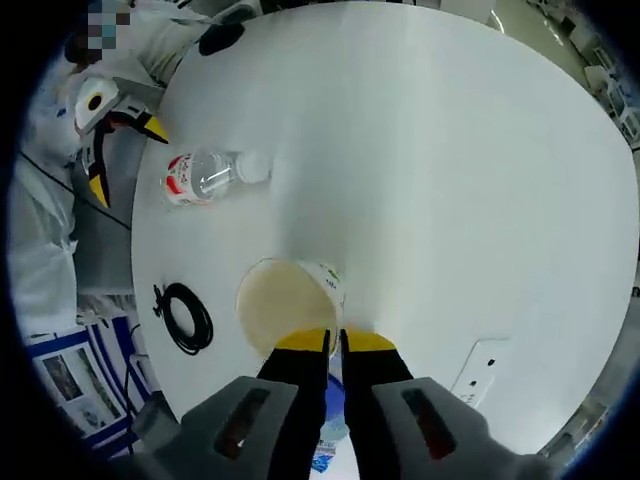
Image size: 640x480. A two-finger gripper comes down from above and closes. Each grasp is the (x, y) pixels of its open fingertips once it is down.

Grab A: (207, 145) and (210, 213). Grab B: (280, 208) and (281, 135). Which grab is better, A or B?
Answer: A

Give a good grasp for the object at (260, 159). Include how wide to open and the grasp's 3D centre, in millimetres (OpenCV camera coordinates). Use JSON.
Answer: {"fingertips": [[208, 213], [214, 145]], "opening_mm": 74, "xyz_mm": [-126, -58, 190]}

